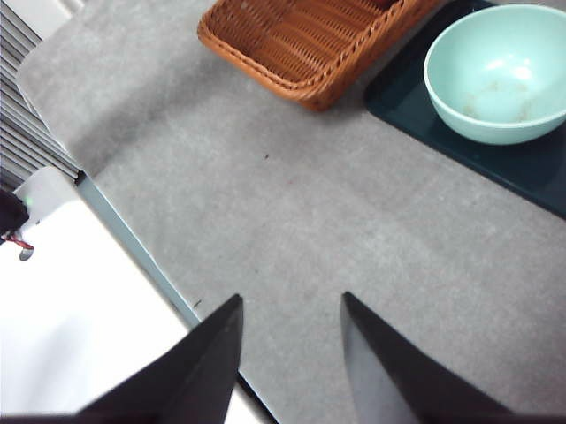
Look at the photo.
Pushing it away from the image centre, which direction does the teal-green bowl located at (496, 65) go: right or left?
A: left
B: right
B: right

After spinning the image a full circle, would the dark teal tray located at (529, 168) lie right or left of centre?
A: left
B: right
B: right

